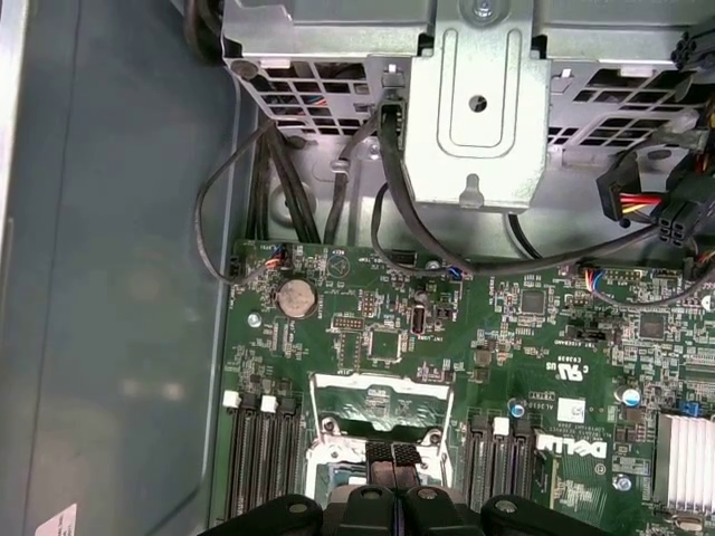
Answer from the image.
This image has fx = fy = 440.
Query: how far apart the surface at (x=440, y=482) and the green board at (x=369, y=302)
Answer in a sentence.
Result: The distance is about 3.9 inches.
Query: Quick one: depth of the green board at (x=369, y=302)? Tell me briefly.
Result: Around 9.3 inches.
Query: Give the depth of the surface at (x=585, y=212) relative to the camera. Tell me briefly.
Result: Roughly 9.4 inches from the viewpoint.
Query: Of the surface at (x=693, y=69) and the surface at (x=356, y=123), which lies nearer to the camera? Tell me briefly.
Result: Closer: the surface at (x=693, y=69)
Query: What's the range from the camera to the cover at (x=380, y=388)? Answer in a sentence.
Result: I'd say 9.2 inches.
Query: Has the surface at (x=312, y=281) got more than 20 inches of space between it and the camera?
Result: No.
